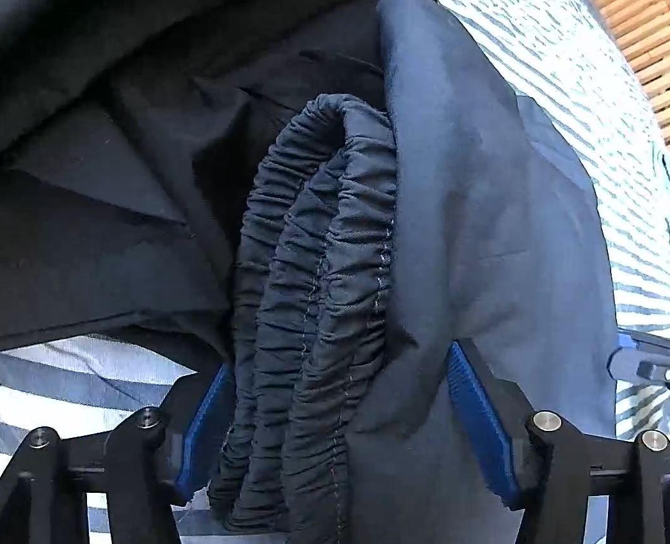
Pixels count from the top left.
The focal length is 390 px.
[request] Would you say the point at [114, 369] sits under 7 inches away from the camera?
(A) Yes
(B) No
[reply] A
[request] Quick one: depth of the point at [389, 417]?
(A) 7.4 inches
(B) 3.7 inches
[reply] B
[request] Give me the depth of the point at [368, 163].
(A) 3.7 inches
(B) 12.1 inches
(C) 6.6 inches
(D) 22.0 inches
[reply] A
